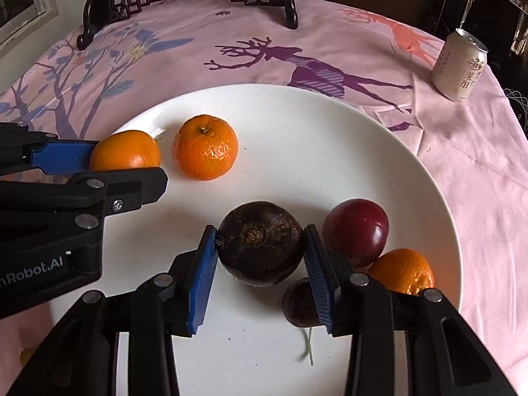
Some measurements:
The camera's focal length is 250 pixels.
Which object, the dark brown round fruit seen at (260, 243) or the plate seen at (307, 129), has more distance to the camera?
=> That would be the plate.
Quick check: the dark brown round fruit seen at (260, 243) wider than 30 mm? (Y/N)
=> Y
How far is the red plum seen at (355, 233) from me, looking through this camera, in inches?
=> About 4.8 in from the camera.
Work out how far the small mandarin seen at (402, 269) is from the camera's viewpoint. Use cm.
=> That's 10.5 cm.
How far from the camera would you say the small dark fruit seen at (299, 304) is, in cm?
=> 11.1 cm from the camera.
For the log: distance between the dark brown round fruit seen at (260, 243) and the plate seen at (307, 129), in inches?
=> About 4.3 in, straight-line.
